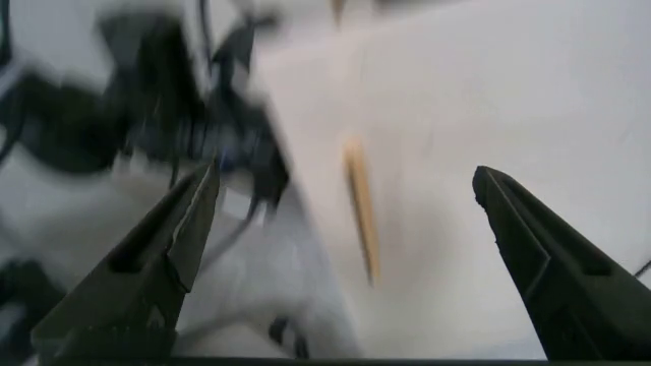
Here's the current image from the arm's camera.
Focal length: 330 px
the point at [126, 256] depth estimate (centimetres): 7.6
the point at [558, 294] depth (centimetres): 7.8
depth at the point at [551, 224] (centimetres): 8.9
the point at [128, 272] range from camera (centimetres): 7.3
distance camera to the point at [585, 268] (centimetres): 7.7
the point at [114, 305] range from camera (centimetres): 6.4
